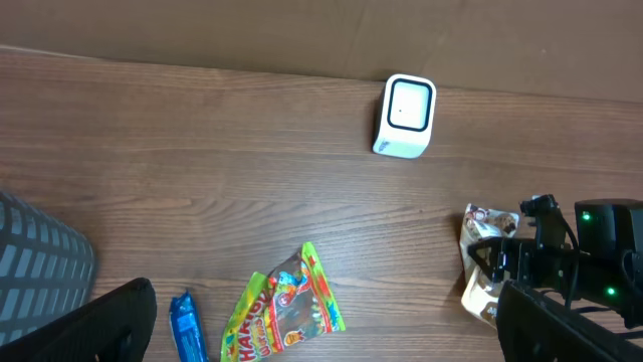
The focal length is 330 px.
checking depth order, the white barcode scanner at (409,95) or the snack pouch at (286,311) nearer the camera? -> The snack pouch
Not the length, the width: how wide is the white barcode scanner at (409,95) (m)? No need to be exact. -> 0.09 m
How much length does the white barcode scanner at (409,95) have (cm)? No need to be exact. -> 14 cm
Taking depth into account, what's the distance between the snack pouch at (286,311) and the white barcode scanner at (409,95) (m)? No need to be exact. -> 0.39 m
